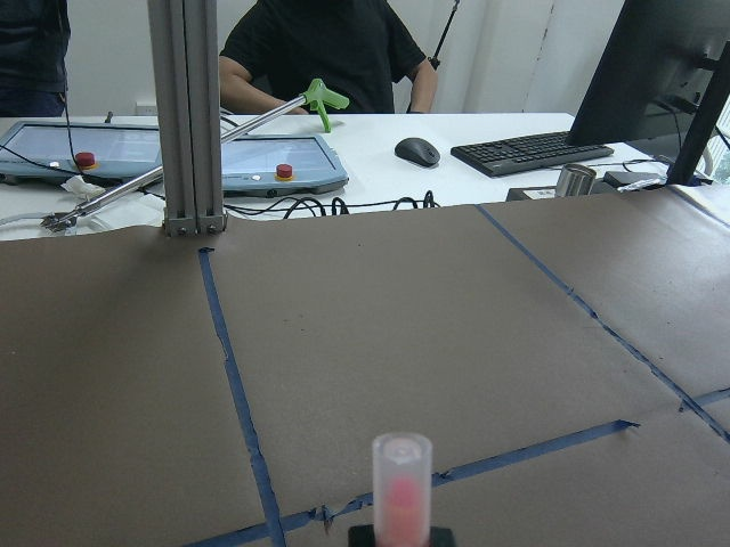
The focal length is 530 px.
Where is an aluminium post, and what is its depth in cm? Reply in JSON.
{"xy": [188, 114], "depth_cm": 53.9}
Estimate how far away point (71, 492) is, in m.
0.35
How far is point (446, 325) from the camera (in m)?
0.55
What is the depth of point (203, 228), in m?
0.62
